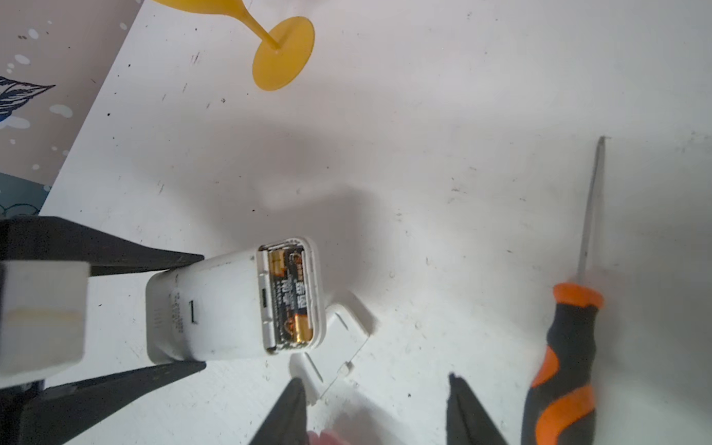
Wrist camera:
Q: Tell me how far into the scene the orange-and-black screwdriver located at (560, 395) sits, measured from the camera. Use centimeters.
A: 13.9cm.
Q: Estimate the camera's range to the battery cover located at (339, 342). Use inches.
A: 8.6in.
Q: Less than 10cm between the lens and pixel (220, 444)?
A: No.
